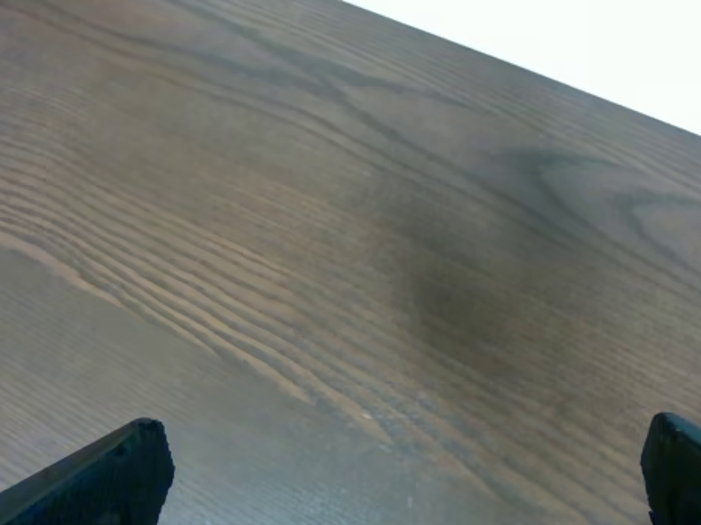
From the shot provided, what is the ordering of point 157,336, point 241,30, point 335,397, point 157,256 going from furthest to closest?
point 241,30, point 157,256, point 157,336, point 335,397

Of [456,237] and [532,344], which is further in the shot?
[456,237]

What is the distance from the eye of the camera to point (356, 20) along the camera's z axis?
1.587ft

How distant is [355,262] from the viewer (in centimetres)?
38.5

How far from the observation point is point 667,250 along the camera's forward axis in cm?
37.4

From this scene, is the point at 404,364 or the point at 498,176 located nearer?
the point at 404,364

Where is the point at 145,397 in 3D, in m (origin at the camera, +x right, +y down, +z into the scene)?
(-0.139, 0.093, 0.354)

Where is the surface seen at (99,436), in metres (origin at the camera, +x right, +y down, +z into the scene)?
(-0.166, 0.116, 0.345)

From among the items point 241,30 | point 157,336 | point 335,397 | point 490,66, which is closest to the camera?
point 335,397

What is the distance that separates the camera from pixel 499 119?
431mm

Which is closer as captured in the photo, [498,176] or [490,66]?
[498,176]

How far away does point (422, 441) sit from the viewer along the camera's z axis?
1.085ft

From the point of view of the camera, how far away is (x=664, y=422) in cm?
8.4

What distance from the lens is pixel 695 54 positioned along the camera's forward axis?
1.169 feet

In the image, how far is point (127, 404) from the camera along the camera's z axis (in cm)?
35.2

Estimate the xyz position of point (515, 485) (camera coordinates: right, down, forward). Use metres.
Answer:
(0.108, 0.146, 0.316)

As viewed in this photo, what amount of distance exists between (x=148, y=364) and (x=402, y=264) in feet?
0.640

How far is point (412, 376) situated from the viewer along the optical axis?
34.8 centimetres

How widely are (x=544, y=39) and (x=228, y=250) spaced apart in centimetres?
31.6

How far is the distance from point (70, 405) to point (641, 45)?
1.629 ft

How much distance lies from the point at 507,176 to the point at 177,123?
0.285 m

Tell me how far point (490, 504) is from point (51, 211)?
0.394m

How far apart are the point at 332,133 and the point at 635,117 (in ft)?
0.887
